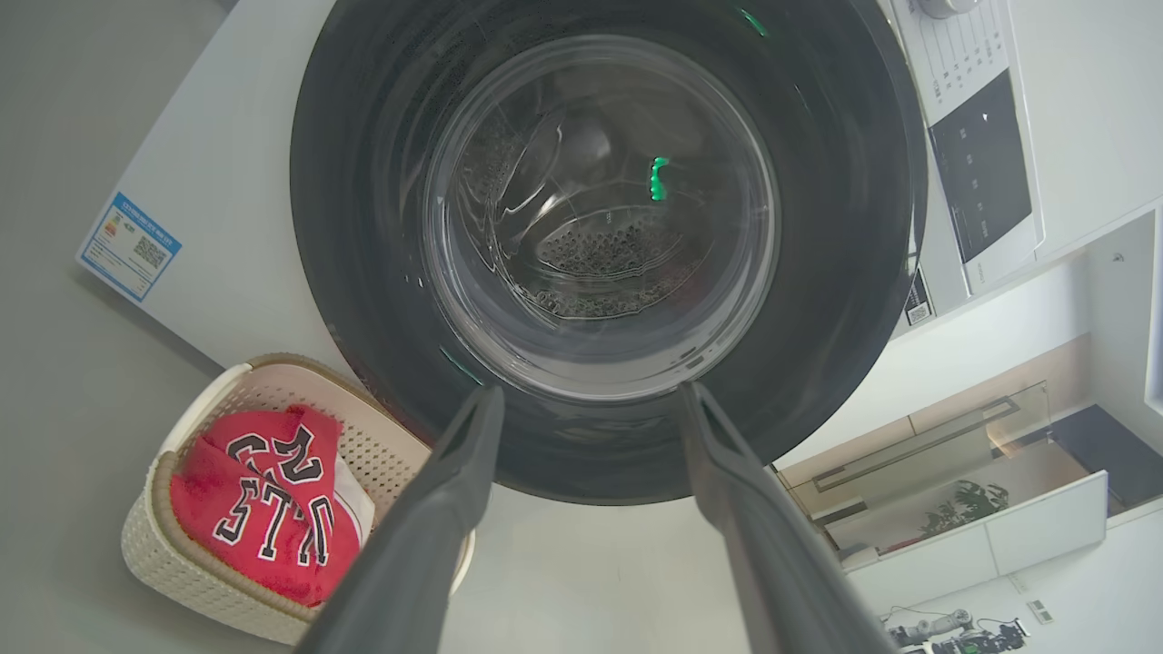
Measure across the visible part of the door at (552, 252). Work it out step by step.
Physical span ≈ 46.9 cm
Edges: (299, 252), (909, 252)
Span in the image = 909 − 299 = 610 px
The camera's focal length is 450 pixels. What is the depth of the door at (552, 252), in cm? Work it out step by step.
Depth = focal length × physical span / span in the image = 450 × 46.9 / 610 = 34.6 cm
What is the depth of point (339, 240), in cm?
35.7
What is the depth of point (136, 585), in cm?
33.6
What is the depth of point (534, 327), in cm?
45.5
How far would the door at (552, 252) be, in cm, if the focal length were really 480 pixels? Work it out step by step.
Depth = focal length × physical span / span in the image = 480 × 46.9 / 610 = 36.9 cm
